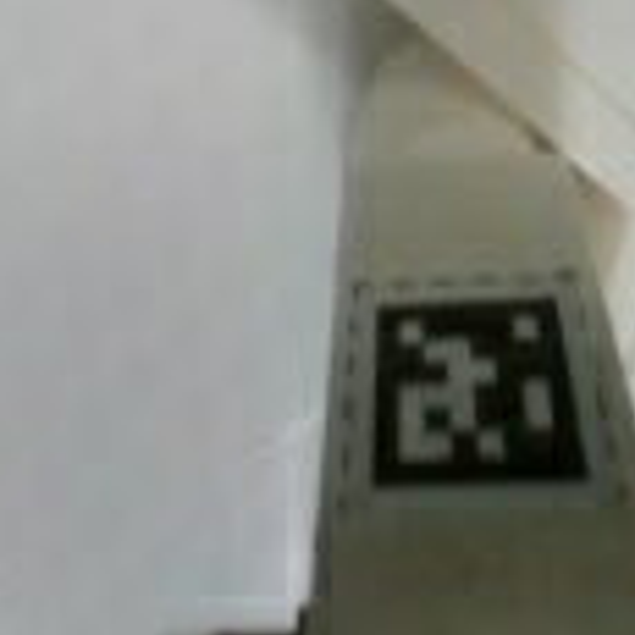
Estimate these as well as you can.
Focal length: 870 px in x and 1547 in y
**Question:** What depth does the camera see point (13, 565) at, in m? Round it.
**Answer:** 0.17 metres

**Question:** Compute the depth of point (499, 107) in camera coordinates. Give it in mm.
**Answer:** 120 millimetres

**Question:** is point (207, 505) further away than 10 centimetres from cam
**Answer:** yes

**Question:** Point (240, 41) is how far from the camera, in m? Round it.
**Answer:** 0.14 metres

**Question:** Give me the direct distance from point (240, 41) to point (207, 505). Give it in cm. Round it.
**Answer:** 5 centimetres

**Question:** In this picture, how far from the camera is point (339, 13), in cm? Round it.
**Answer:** 14 centimetres

